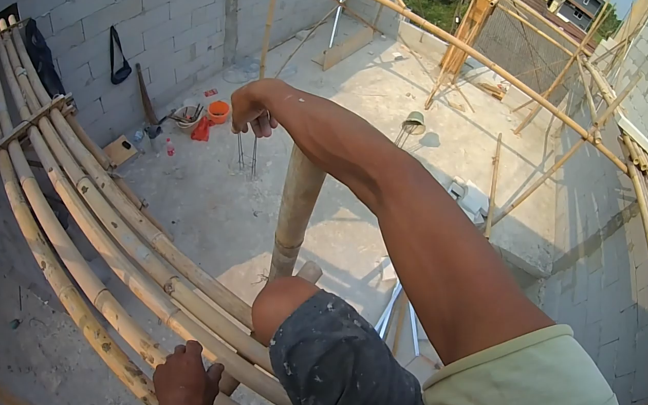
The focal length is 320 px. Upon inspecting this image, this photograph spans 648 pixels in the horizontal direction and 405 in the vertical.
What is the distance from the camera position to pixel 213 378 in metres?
0.37

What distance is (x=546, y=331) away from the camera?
0.14 metres

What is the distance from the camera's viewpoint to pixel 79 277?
643 mm

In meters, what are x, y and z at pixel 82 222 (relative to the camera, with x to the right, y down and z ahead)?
(-0.711, 0.085, 0.730)

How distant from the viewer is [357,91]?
3.89 m

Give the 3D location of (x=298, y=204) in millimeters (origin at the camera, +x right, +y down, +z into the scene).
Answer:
(-40, 4, 505)

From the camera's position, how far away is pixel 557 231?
3138 mm

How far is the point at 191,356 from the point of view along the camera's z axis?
0.37 m

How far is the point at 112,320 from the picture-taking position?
629 mm

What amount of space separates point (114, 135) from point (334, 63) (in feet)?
9.70

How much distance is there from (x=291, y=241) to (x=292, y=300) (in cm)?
24.7

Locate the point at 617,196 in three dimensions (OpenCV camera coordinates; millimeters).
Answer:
(2891, 60, 2141)

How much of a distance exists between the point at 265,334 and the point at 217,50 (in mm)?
3601

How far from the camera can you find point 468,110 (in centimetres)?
427.2

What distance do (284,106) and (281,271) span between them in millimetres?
451

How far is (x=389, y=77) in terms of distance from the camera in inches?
169.47
